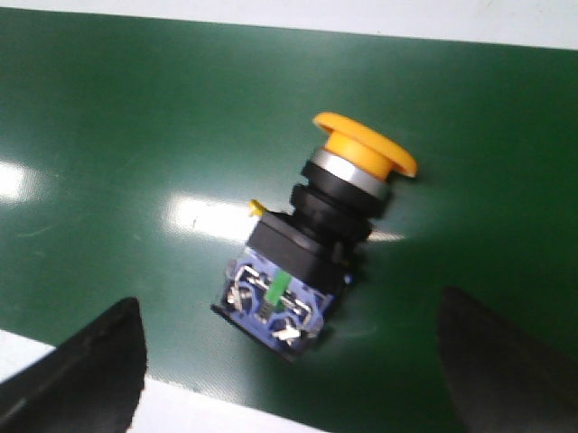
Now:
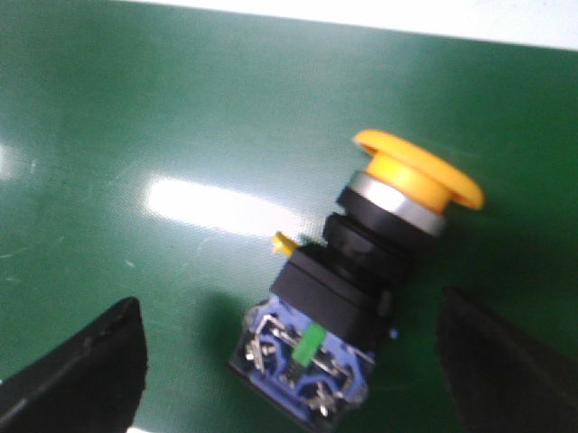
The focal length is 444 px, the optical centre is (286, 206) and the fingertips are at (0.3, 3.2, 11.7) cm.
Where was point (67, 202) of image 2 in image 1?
[84, 187]
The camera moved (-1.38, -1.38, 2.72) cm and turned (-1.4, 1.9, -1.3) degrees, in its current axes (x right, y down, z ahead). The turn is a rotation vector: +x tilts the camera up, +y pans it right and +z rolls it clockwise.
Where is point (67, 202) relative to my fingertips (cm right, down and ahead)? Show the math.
In image 1: (84, 187)
Lens distortion: small
Corrected for the turn = (84, 187) rotated by (1.4, -1.9, 1.3) degrees = (66, 171)
Disparity in y = 171 − 202 = -31 px
Pixels from centre = 171 − 206 = -35 px
Depth = (focal length × move down − pixels from centre × move ahead) ÷ disparity = (444 × (-1.38) − (-35) × 2.72) ÷ (-31) = (-612.72 − (-95.2)) ÷ (-31) = -517.52 ÷ (-31) = 16.7 cm
Right of the camera = (x − centre x) × depth ÷ focal length = (67 − 286) × 16.7 ÷ 444 = -8.2 cm
Down from the camera = (y − centre y) × depth ÷ focal length = (202 − 206) × 16.7 ÷ 444 = -0.2 cm
From the fingertips = (right, down, depth) − fingertips = (-8.2, -0.2, 16.7) − (0.3, 3.2, 11.7) = (-8.5, -3.4, 5.0) cm
Is that point where the fingertips would close? no
